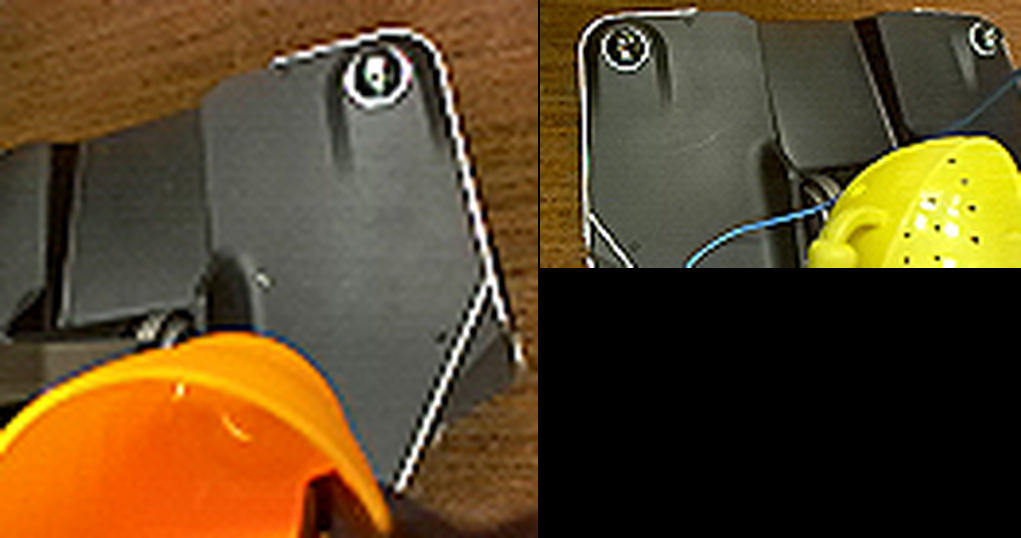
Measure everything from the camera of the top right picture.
- Need depth of point [608, 164] from the camera. In mm, please. Return JSON.
- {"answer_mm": 379}
- From the camera's point of view, which is nearer: point [879, 110] or point [1010, 257]? Return JSON.
- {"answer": "point [1010, 257]"}
- Point [623, 40] to point [603, 137], how far? In mm, please. Return JSON.
- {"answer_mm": 118}
- What is the direct line distance between point [596, 164] and point [879, 110]? In mm, please. Return JSON.
- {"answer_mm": 394}
